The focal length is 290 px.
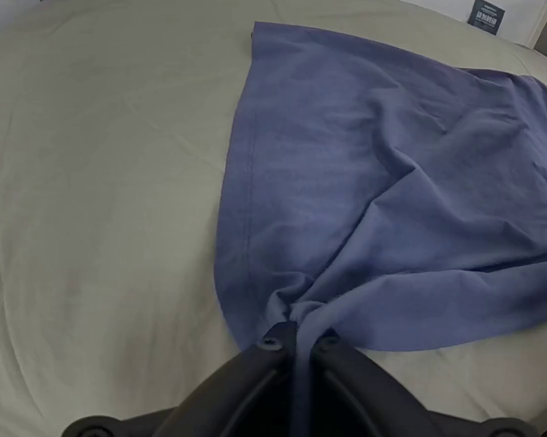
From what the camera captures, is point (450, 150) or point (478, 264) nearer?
point (478, 264)

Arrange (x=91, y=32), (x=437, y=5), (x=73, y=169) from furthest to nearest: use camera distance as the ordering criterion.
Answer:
(x=437, y=5), (x=91, y=32), (x=73, y=169)

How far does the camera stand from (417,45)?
1.318 feet

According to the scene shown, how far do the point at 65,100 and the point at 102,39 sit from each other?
0.180m

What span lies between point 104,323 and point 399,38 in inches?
22.32

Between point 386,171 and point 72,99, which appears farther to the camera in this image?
point 72,99

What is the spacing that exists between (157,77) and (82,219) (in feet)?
0.584

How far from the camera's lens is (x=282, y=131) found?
225mm

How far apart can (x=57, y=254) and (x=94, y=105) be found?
0.161m

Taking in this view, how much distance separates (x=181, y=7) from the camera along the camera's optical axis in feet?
1.400

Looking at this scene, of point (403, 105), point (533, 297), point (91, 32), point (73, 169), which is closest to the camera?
point (533, 297)

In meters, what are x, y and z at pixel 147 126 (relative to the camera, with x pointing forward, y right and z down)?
(0.226, -0.111, -0.078)

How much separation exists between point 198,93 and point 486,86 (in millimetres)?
368

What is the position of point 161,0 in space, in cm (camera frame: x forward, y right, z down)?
(46.6, -25.5, -45.9)

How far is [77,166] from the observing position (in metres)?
0.199

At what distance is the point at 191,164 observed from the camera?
207 millimetres

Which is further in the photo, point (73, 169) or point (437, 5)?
point (437, 5)

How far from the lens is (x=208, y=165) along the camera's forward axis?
0.207m

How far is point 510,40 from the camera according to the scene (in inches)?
32.65

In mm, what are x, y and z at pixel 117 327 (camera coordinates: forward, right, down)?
(145, -92, 64)

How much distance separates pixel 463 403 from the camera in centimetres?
12.8

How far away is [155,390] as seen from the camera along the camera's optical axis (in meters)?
0.131

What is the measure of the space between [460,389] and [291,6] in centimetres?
61.9
